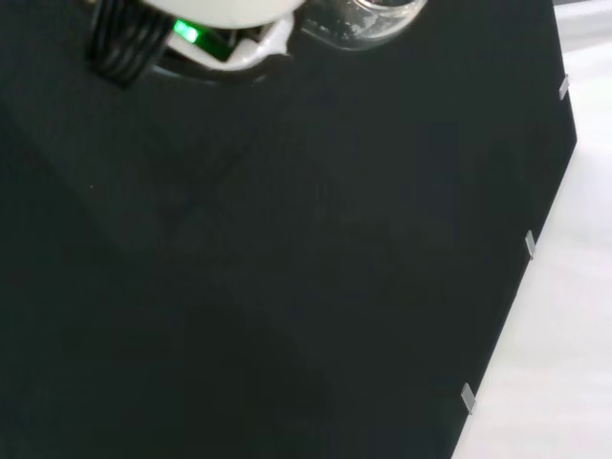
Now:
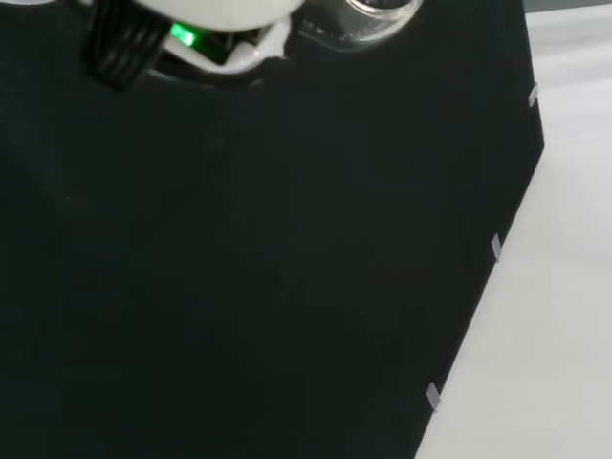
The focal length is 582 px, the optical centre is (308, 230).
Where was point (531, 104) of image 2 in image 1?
[562, 97]
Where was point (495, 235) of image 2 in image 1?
[529, 232]
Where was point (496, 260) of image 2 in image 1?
[531, 257]
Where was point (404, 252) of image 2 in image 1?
[432, 250]
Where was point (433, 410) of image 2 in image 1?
[468, 412]
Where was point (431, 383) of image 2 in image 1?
[466, 385]
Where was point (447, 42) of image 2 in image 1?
[469, 35]
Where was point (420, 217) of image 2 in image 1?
[447, 213]
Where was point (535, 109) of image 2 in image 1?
[567, 102]
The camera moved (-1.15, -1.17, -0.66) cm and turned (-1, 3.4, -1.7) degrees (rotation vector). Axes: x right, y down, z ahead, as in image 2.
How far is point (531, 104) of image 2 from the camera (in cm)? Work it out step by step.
Same point in image 1: (562, 97)
Lens distortion: small
Without the rotation = (562, 97) rotated by (1, -3.4, 1.7) degrees = (527, 97)
Disparity in y = 97 − 104 = -7 px, too small to triangulate
Estimated depth ≈ 95.9 cm
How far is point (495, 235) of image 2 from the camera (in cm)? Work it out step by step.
Same point in image 1: (529, 232)
Lens distortion: small
Without the rotation = (529, 232) rotated by (1, -3.4, 1.7) degrees = (490, 228)
Disparity in y = 228 − 235 = -7 px, too small to triangulate
Estimated depth ≈ 88.3 cm
